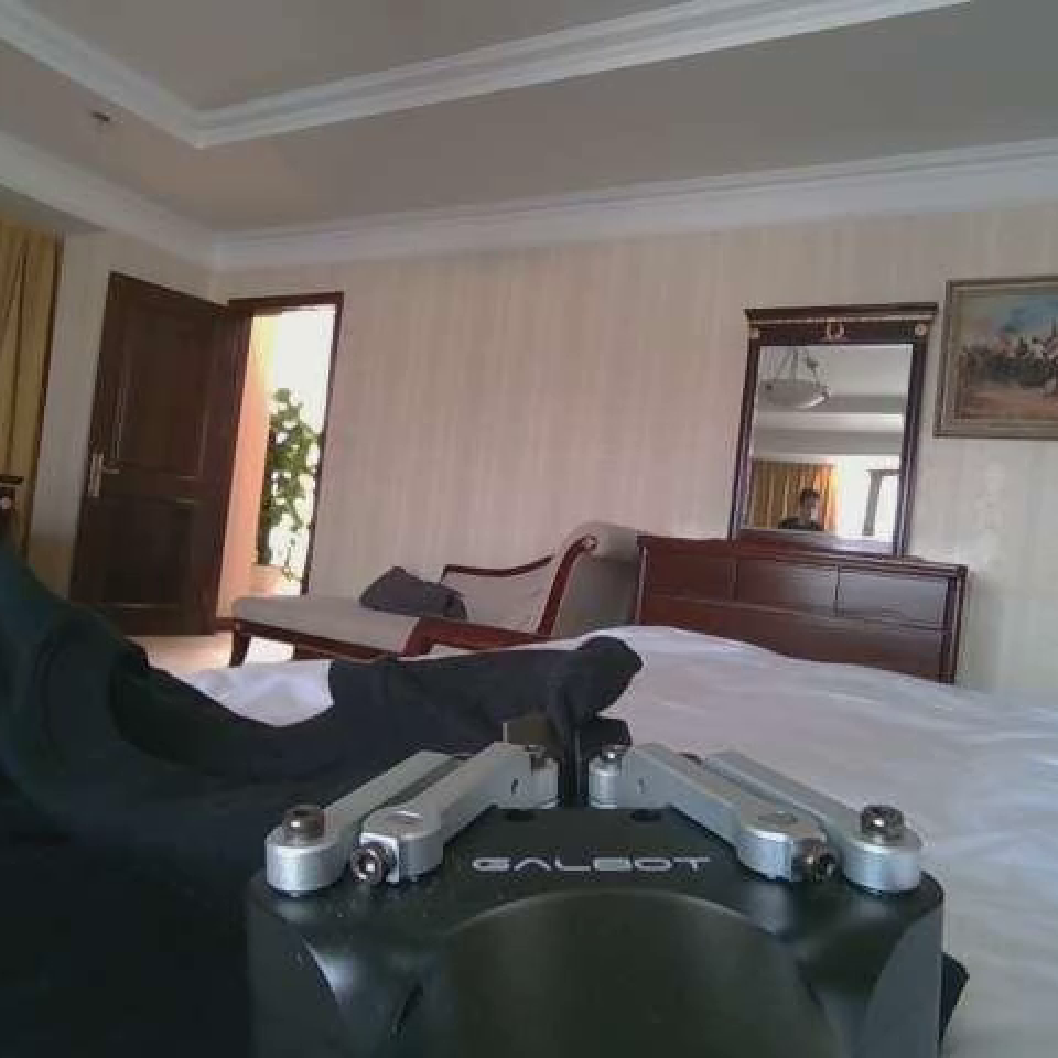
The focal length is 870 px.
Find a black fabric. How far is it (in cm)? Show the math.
Position in the image: (400, 594)
Opposite edges: (371, 585), (462, 600)
Span in pixels = √((462 − 371)² + (600 − 585)²) = 92 px
Real span ≈ 45.1 cm
Depth = focal length × real span ÷ span in pixels = 870 × 45.1 ÷ 92 = 426.5 cm
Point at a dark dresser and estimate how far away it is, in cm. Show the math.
Position in the image: (873, 611)
Opposite edges: (641, 577), (959, 625)
Span in pixels = √((959 − 641)² + (625 − 577)²) = 322 px
Real span ≈ 111.9 cm
Depth = focal length × real span ÷ span in pixels = 870 × 111.9 ÷ 322 = 302.3 cm
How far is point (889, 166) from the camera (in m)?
3.447
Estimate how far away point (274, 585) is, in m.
5.605
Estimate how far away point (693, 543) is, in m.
3.284
